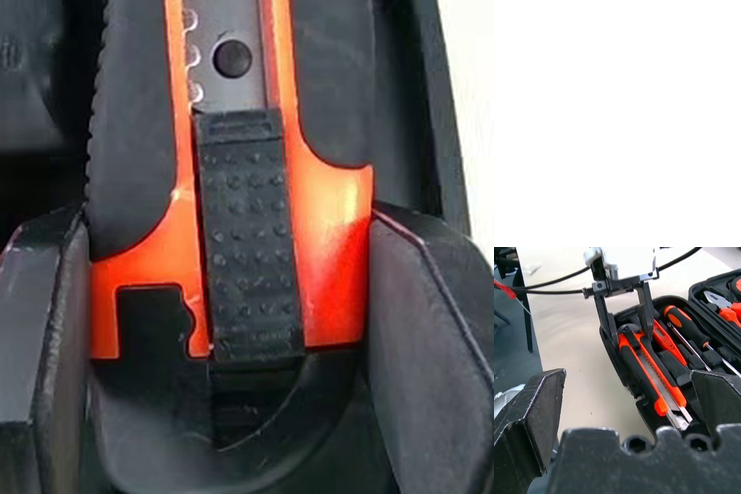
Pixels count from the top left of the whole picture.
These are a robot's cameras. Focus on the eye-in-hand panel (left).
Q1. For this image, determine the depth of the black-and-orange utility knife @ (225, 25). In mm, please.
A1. ~85 mm

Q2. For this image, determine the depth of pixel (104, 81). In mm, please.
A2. ~83 mm

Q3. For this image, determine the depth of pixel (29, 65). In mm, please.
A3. ~101 mm

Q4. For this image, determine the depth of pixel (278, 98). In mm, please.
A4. ~85 mm

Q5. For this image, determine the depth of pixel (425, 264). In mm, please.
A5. ~75 mm

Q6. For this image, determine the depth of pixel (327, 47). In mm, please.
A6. ~86 mm

